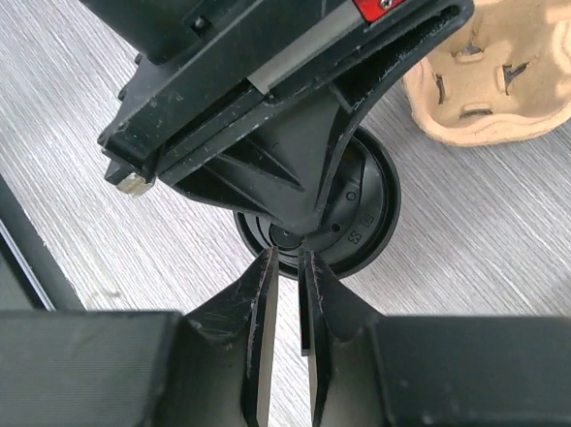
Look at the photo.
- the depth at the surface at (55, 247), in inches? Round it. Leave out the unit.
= 13
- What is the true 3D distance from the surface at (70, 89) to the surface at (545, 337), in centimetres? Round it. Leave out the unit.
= 40
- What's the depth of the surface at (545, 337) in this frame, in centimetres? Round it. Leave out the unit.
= 3
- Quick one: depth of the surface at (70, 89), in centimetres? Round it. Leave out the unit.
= 34
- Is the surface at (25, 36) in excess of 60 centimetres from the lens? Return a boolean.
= false
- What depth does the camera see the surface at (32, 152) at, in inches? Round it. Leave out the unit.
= 14
